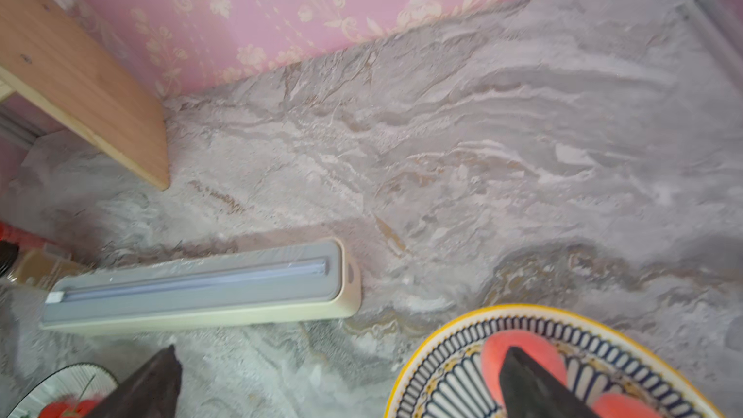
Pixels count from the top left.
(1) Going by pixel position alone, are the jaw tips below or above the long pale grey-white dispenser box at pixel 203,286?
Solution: below
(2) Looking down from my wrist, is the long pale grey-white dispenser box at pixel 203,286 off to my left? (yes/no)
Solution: yes
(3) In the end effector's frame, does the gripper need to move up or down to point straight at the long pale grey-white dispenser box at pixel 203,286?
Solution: down
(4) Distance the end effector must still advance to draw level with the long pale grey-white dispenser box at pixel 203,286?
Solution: 17.1cm
